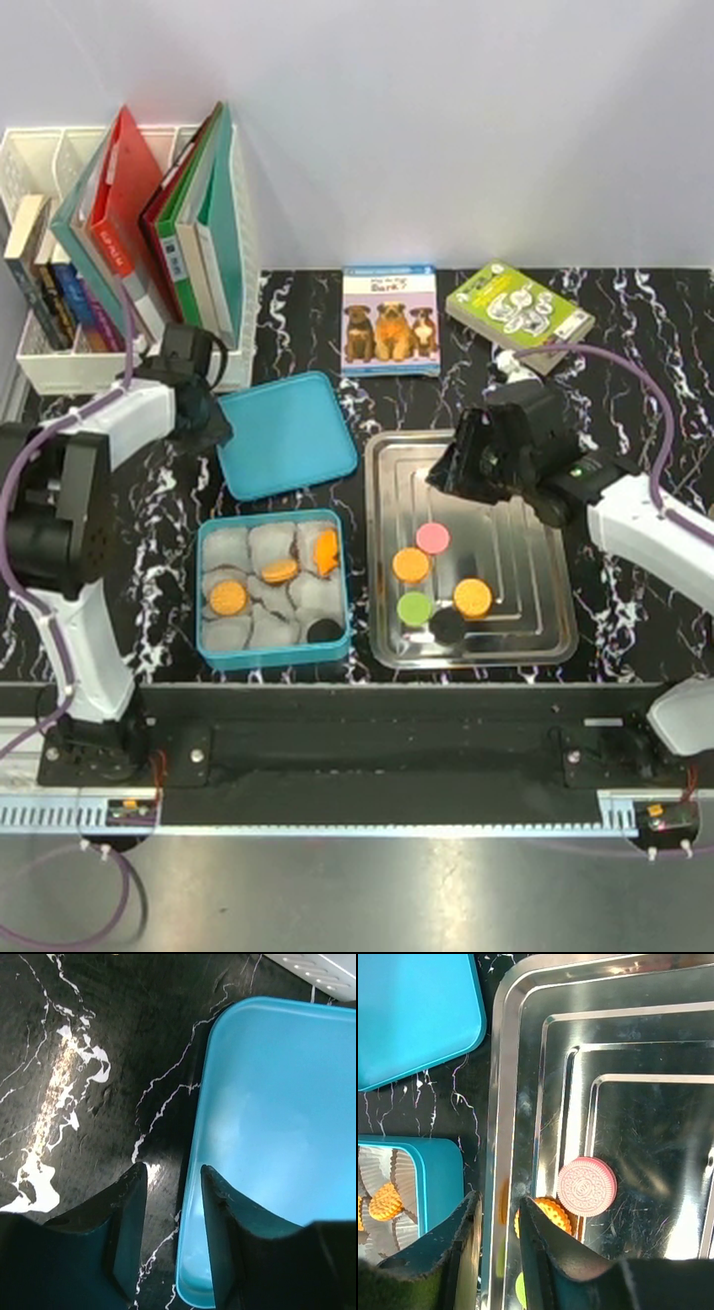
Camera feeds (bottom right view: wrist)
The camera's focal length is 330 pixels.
The pink cookie located at (587, 1188) has a depth from the camera of twenty-five centimetres.
To fit around the pink cookie located at (587, 1188), the fingers should spread five centimetres.
